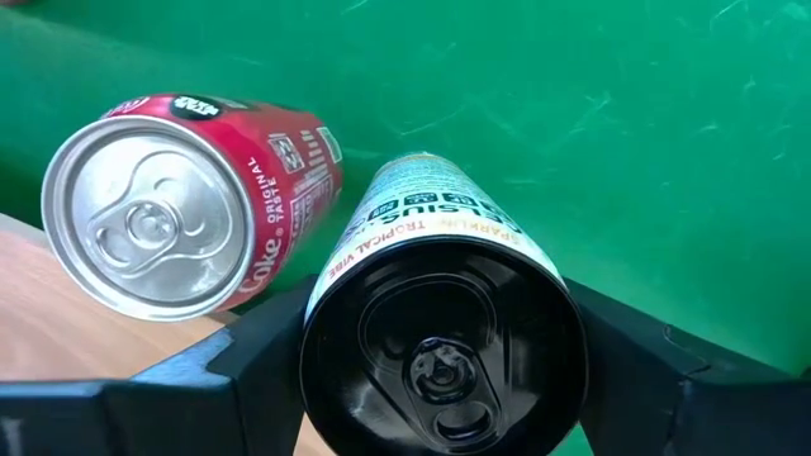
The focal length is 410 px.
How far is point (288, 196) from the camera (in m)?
0.12
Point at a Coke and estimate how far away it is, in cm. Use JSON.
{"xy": [176, 202], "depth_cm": 10.6}
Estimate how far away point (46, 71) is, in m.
0.20
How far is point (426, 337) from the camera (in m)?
0.07
